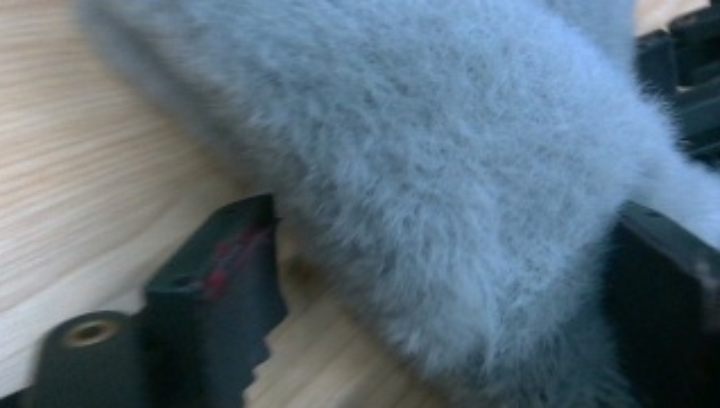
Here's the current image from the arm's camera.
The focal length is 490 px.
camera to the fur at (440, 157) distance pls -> It's roughly 8.2 centimeters from the lens.
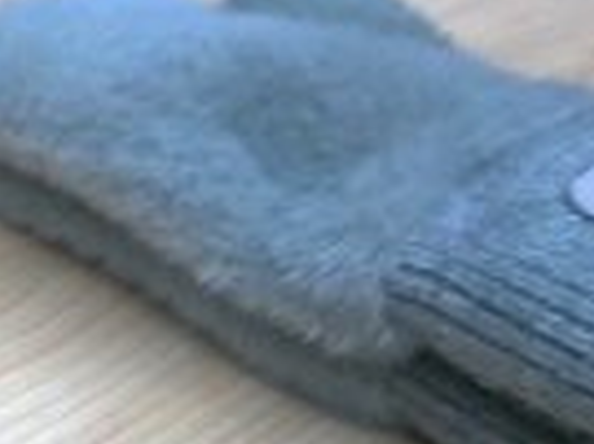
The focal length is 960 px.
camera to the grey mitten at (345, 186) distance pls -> It's roughly 18.3 centimeters from the lens.
